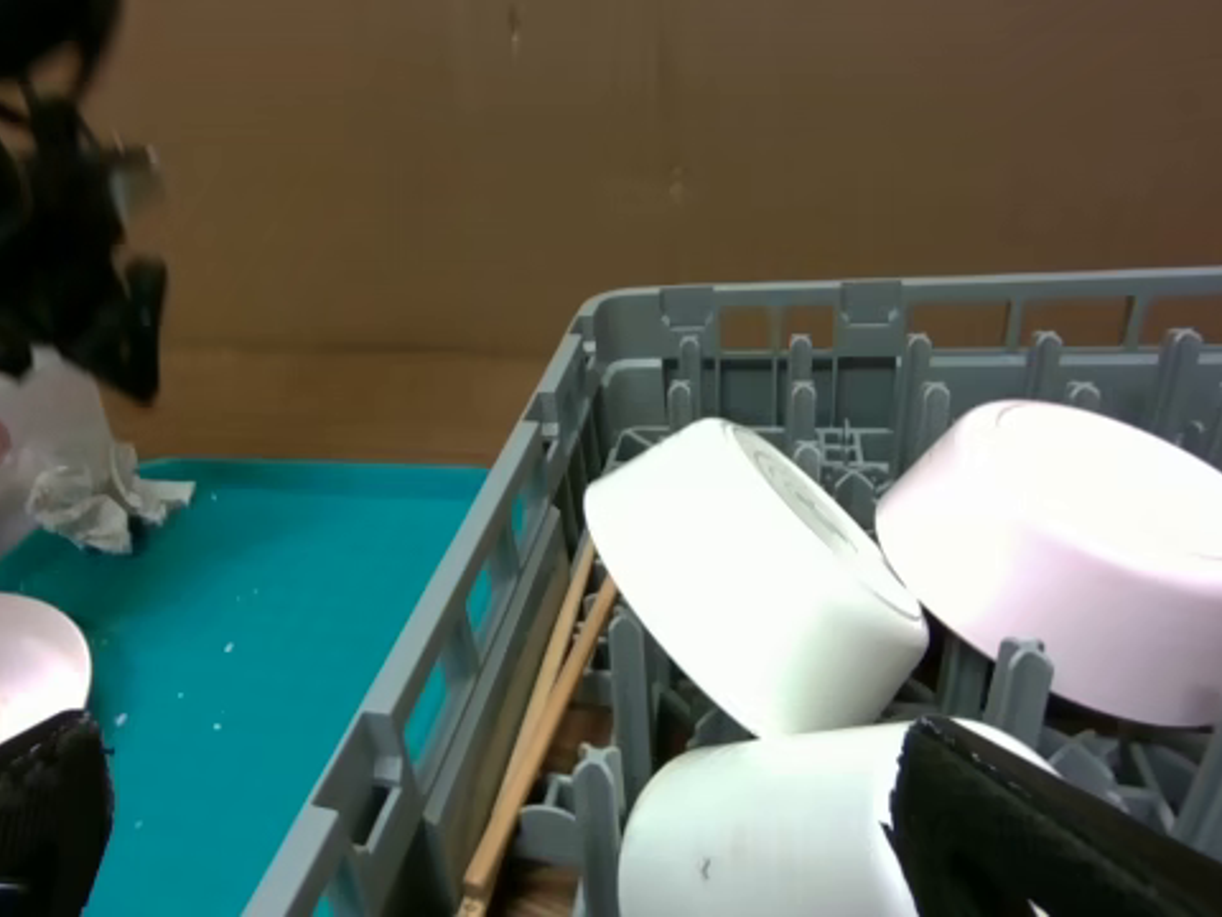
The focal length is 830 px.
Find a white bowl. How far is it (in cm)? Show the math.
Location: (770, 599)
Edge pixels: (633, 461), (881, 710)
Span in the image = √((881 - 633)² + (710 - 461)²) = 351 px
Real span ≈ 10.2 cm
Distance = focal length · real span / span in the image = 830 · 10.2 / 351 = 24.1 cm
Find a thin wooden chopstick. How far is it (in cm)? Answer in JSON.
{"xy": [515, 790], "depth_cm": 26.2}
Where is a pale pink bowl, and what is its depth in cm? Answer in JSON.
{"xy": [1070, 538], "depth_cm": 23.3}
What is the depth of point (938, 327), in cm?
44.6
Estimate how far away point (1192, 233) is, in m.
0.498
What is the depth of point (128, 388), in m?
0.405
